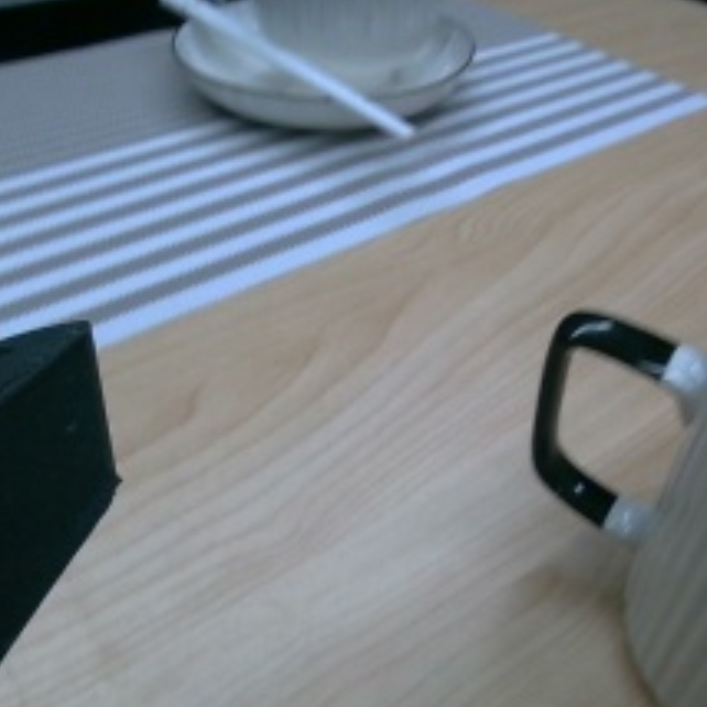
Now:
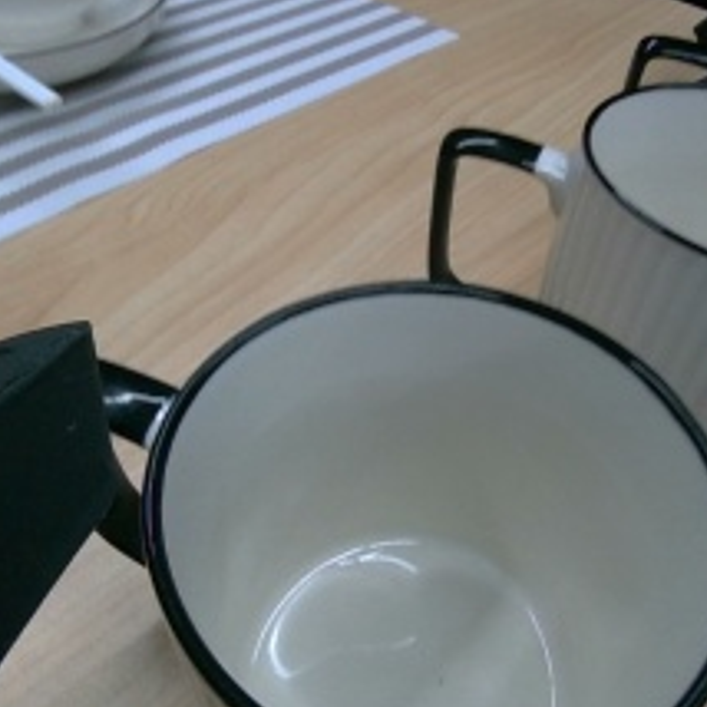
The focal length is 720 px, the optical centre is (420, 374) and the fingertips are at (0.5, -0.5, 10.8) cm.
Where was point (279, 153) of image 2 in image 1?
[576, 191]
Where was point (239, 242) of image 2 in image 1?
[555, 262]
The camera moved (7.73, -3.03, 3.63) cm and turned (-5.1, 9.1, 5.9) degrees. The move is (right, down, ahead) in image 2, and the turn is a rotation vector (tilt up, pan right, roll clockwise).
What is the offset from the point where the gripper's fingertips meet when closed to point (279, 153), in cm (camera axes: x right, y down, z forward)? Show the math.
In image 1: (576, 191)
Lens distortion: small
With the camera's turn undone = (576, 191) rotated by (5.1, -9.1, -5.9) degrees = (439, 116)
Shift in x = 439 - 279 = 160 px
Pixels from centre = 439 - 420 = 19 px
Depth = (focal length × move right - pixels from centre × move ahead) / shift = (720 × 7.73 - 19 × 3.63) / 160 = (5565.6 - 68.97) / 160 = 5496.63 / 160 = 34.4 cm
Right of the camera = (x - centre x) × depth / focal length = (279 - 420) × 34.4 / 720 = -6.7 cm
Down from the camera = (y - centre y) × depth / focal length = (153 - 374) × 34.4 / 720 = -10.6 cm
Offset = (right, down, depth) - fingertips = (-6.7, -10.6, 34.4) - (0.5, -0.5, 10.8) = (-7.2, -10.1, 23.6) cm
Would closing now pinch that exact spot? no
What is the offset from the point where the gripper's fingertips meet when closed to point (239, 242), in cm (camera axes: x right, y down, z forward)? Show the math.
In image 1: (555, 262)
Lens distortion: small
With the camera's turn undone = (555, 262) rotated by (5.1, -9.1, -5.9) degrees = (425, 190)
Shift in x = 425 - 239 = 186 px
Pixels from centre = 425 - 420 = 5 px
Depth = (focal length × move right - pixels from centre × move ahead) / shift = (720 × 7.73 - 5 × 3.63) / 186 = (5565.6 - 18.15) / 186 = 5547.45 / 186 = 29.8 cm
Right of the camera = (x - centre x) × depth / focal length = (239 - 420) × 29.8 / 720 = -7.5 cm
Down from the camera = (y - centre y) × depth / focal length = (242 - 374) × 29.8 / 720 = -5.5 cm
Offset = (right, down, depth) - fingertips = (-7.5, -5.5, 29.8) - (0.5, -0.5, 10.8) = (-8.0, -5.0, 19.0) cm
Would closing now pinch that exact spot? no
